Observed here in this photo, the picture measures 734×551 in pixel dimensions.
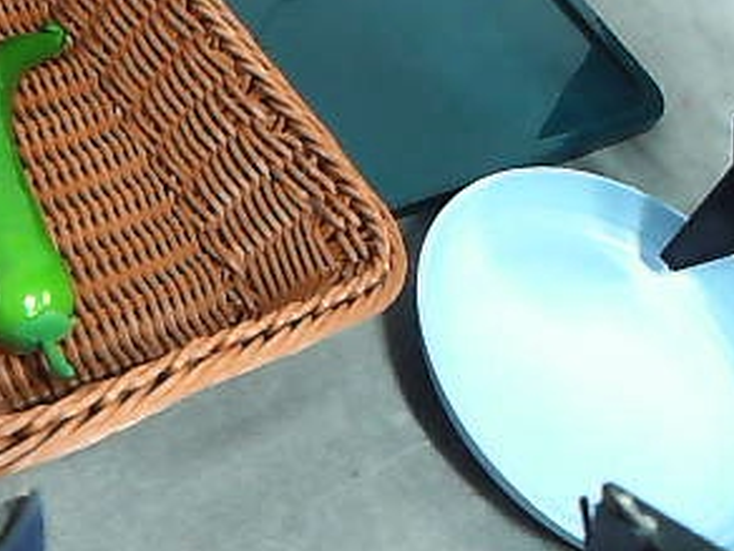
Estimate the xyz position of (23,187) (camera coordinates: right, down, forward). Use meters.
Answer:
(-0.114, -0.029, 0.376)

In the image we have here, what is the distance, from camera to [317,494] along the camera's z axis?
40.0 cm

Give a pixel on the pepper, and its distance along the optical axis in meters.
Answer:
[3, 207], 0.365 meters

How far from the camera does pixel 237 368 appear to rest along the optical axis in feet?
1.118

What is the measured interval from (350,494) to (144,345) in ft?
0.296

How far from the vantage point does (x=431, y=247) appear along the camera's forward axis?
0.465 m

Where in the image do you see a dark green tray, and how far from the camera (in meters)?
(416, 44), 0.572 meters

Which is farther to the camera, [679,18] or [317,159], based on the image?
[679,18]

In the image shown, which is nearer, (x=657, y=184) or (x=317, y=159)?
(x=317, y=159)

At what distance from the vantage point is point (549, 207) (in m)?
0.518

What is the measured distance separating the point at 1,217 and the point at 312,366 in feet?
0.427

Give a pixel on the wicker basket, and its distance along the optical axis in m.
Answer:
(255,283), 0.419 m

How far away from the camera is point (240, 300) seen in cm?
41.9

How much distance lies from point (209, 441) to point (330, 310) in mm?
69

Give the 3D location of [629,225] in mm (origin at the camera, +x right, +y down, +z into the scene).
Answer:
(122, -23, 537)

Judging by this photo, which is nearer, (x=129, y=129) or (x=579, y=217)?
(x=129, y=129)

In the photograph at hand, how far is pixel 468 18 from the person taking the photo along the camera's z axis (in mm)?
602

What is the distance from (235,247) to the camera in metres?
0.426

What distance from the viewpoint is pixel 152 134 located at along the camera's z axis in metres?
0.443

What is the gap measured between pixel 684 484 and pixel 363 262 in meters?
0.175
